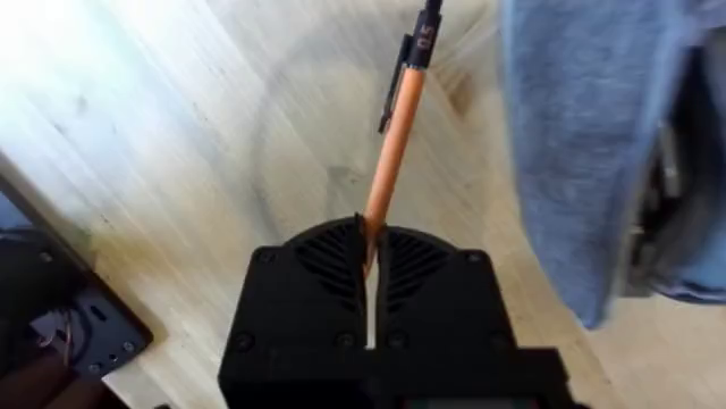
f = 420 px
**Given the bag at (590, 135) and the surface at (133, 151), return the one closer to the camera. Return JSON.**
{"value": "bag at (590, 135)"}

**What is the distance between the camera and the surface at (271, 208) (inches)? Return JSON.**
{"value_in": 11.5}

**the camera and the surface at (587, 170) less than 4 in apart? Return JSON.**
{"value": false}

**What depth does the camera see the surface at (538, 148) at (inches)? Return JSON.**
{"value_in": 8.7}

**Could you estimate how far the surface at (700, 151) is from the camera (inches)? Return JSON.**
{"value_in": 8.6}

